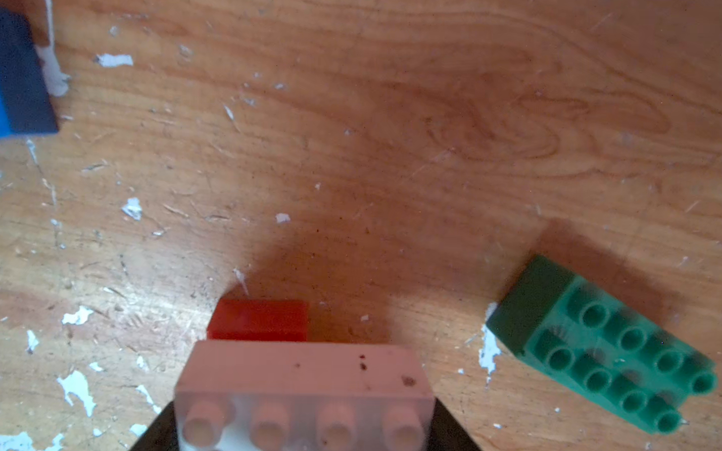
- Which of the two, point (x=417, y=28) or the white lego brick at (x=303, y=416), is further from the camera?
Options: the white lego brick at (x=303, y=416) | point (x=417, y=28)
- point (x=417, y=28)
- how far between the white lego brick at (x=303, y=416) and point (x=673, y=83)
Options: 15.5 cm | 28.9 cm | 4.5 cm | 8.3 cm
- 15.5 cm
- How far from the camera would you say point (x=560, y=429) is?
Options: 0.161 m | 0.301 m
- 0.161 m
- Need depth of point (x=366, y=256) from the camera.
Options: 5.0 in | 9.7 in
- 5.0 in
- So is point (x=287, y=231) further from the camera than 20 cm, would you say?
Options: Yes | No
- No
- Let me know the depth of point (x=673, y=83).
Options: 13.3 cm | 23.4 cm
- 13.3 cm
